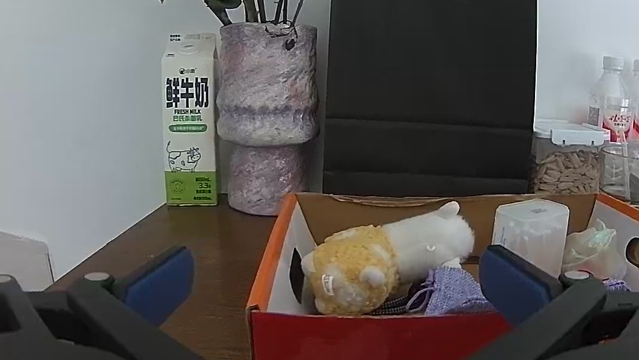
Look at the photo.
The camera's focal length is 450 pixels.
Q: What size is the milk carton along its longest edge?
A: 231 mm
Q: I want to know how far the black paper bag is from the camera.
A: 518 mm
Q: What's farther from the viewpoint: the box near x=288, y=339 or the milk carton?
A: The milk carton
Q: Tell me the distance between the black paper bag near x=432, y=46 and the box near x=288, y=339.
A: 402 mm
